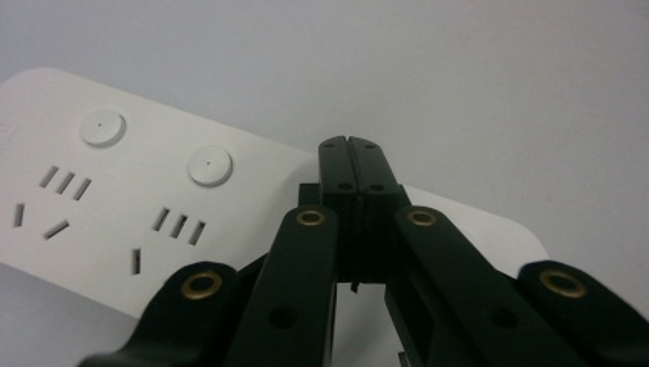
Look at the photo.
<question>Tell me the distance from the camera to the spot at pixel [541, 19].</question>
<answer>It's about 187 mm away.</answer>
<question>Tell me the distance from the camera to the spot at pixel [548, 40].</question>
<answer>It's about 181 mm away.</answer>
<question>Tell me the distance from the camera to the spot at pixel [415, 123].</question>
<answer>It's about 158 mm away.</answer>
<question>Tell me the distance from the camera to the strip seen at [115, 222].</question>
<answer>It's about 105 mm away.</answer>
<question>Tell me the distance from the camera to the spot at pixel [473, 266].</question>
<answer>It's about 62 mm away.</answer>
